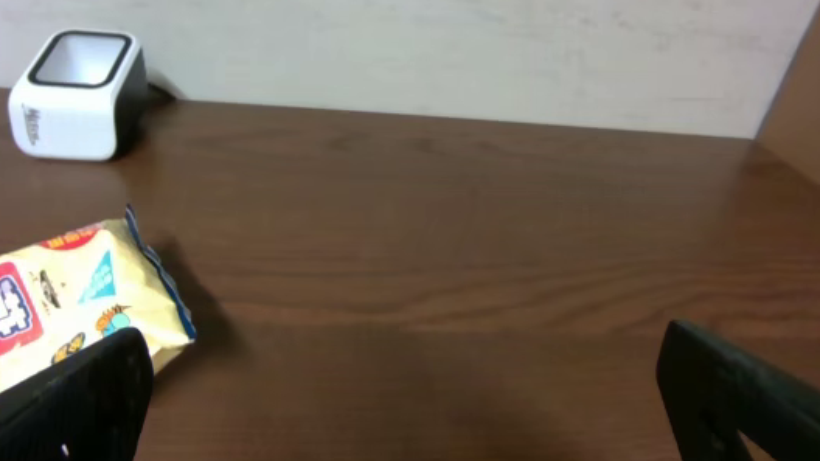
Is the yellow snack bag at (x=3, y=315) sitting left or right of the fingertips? Left, judging by the image.
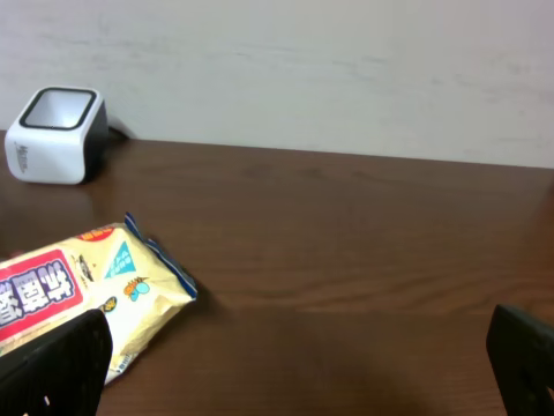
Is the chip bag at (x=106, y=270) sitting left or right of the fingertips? Left, judging by the image.
